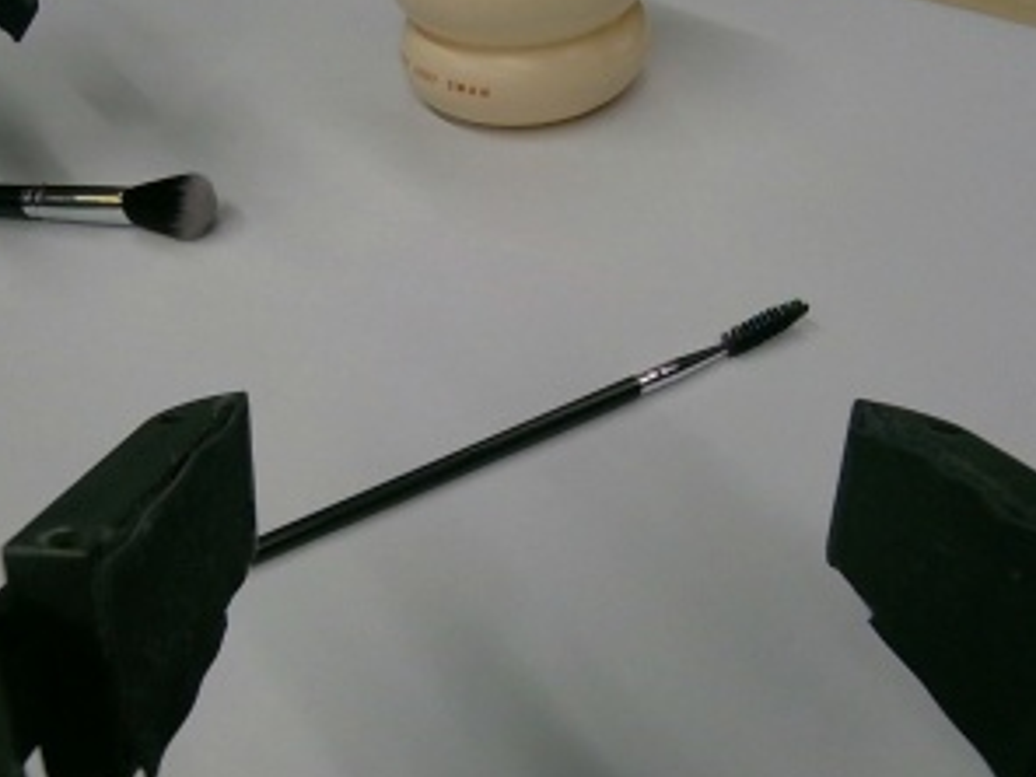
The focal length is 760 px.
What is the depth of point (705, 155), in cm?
27.7
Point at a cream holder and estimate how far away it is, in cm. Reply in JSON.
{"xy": [526, 26], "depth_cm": 26.4}
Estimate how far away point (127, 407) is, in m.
0.22
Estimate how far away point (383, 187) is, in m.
0.28
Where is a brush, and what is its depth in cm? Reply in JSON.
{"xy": [166, 208], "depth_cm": 26.7}
